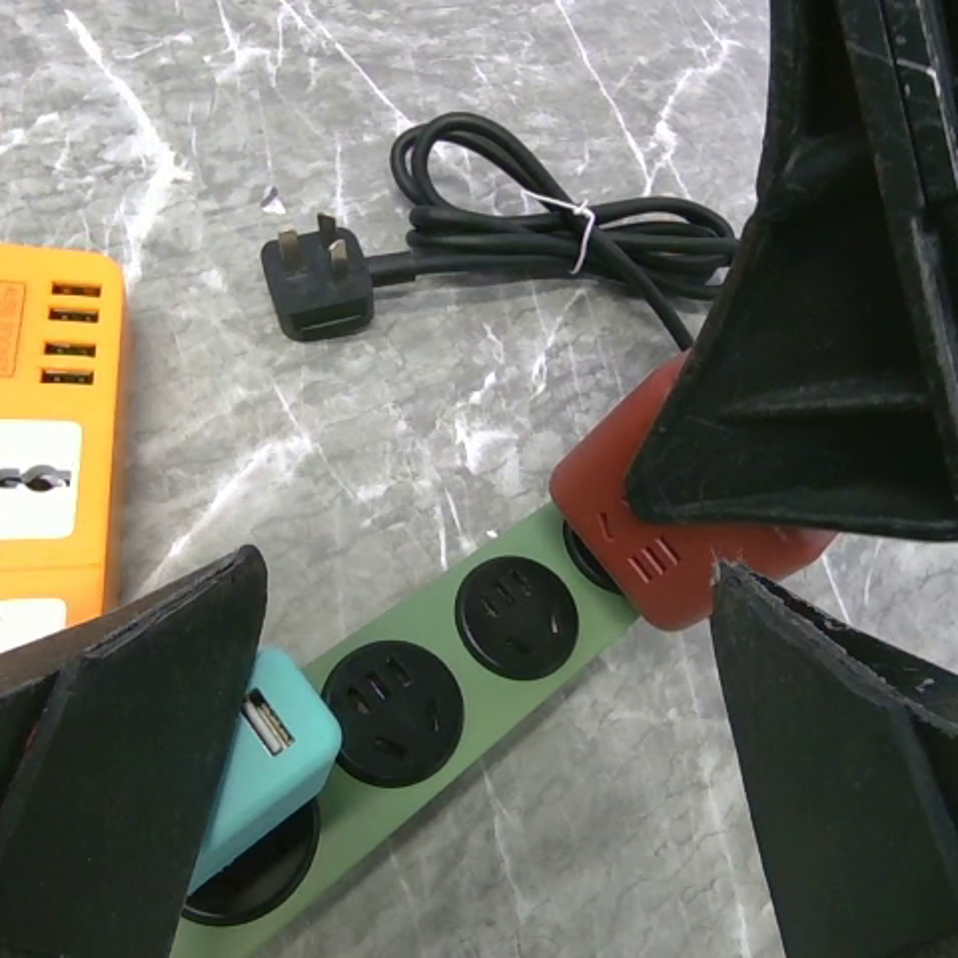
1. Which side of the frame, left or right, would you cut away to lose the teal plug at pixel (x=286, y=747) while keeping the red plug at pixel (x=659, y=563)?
Left.
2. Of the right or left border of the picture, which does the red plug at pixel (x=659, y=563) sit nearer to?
Right.
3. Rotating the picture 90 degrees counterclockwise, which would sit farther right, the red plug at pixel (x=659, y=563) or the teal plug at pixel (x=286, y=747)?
The teal plug.
